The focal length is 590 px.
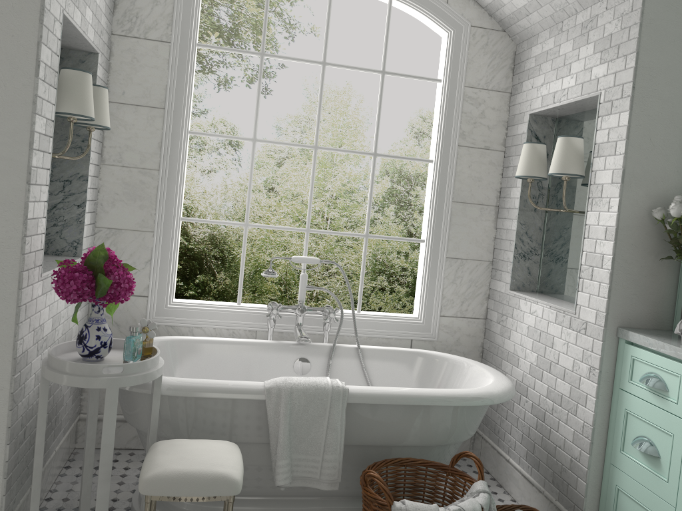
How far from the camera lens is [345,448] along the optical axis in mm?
2756

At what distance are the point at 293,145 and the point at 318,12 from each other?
18.7 feet

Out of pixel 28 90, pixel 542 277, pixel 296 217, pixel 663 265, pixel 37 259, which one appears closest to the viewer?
pixel 28 90

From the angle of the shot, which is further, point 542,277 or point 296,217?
point 296,217

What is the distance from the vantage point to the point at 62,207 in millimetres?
3124

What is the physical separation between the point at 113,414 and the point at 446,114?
2638 millimetres

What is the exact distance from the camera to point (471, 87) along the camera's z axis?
3.81 meters

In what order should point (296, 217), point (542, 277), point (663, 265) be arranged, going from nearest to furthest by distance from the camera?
point (663, 265) → point (542, 277) → point (296, 217)

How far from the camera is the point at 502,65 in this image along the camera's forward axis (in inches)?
151

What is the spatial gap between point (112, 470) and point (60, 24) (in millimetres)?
2327

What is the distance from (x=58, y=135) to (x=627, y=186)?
2844 millimetres

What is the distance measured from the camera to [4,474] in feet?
7.45

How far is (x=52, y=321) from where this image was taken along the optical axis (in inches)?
106

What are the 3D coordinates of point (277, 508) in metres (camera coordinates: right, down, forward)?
(-0.30, 1.32, 2.80)

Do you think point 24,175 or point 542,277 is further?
point 542,277

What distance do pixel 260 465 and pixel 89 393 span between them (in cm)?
82

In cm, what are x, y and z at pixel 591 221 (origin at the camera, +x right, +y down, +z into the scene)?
(123, -4, 290)

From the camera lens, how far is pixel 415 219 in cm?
911

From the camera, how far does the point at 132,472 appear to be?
325 cm

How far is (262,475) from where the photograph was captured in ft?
8.95

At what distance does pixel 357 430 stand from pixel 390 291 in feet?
21.1

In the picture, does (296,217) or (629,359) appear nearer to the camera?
(629,359)

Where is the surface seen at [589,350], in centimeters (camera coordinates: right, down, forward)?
(119, 57, 282)
